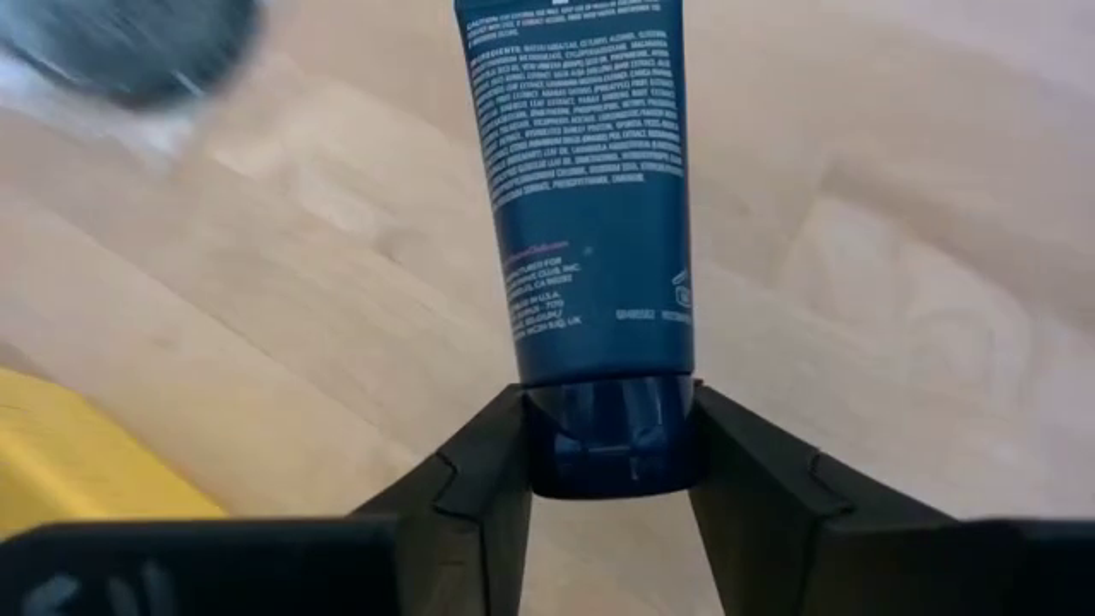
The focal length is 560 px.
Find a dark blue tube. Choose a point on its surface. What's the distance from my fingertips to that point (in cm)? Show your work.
Where the fingertips would meet: pixel (604, 406), depth ≈ 10.9 cm
Dark blue tube: pixel (575, 60), depth ≈ 8.8 cm
Ahead = object depth - fingertip depth = 8.8 - 10.9 = -2.1 cm
Right of the fingertips ≈ -0.7 cm
Down from the fingertips ≈ -5.8 cm
Total distance = √(ahead² + right² + down²) = √((-2.1)² + (-0.7)² + (-5.8)²) = 6.2 cm
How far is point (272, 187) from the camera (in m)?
0.204
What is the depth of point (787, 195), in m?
0.171
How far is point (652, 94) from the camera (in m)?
0.088
